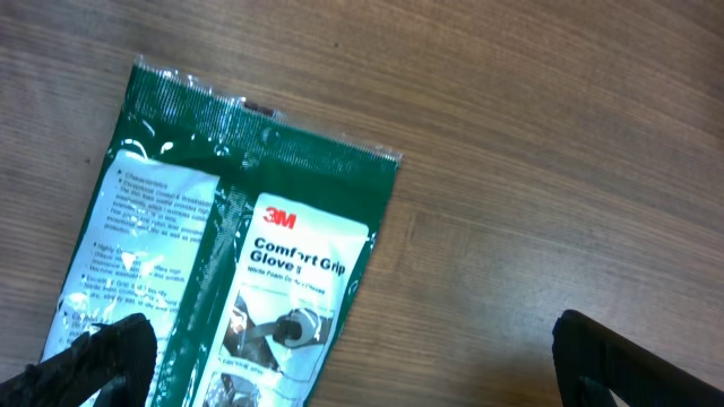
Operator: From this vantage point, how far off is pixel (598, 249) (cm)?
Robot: around 24.8 centimeters
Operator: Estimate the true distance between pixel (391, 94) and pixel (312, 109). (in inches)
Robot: around 1.9 inches
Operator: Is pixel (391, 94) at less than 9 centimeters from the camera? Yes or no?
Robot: no
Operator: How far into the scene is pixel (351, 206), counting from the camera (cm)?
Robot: around 21.1 centimeters
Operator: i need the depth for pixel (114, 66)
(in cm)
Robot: around 18.6 centimeters
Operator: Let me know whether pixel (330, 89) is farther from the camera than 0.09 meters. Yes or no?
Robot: yes
